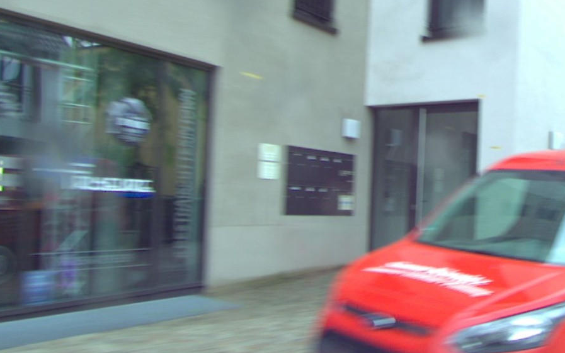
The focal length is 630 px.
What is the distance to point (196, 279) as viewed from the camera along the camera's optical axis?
765 cm

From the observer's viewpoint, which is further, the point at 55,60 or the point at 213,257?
the point at 213,257

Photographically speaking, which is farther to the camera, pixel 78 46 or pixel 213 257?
pixel 213 257

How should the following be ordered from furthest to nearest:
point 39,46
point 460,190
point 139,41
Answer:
1. point 139,41
2. point 39,46
3. point 460,190

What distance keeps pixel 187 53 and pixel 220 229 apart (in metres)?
2.00

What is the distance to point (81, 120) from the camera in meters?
6.69

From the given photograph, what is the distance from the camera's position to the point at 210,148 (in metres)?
7.67

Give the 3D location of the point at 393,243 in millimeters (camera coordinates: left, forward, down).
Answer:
(-744, 4119, 437)

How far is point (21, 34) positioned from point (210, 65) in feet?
7.03

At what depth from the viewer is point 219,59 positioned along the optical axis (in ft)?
25.1

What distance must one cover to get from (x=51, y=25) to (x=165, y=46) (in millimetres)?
1215

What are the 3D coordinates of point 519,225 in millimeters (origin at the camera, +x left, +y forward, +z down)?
(-1990, 5024, 395)

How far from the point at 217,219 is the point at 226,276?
694 mm

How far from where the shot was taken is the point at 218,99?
767 cm

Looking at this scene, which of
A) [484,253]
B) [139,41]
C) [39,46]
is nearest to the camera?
[484,253]

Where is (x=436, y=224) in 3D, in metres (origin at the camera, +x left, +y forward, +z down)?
(-1.11, 4.40, 0.33)

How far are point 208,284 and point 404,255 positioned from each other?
419 centimetres

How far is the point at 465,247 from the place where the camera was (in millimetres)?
3645

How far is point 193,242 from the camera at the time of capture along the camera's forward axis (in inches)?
312

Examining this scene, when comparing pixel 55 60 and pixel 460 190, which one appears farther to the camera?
pixel 55 60

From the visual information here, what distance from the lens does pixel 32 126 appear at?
242 inches

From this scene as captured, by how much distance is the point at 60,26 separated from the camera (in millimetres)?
6326

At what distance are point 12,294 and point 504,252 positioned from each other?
15.3 ft
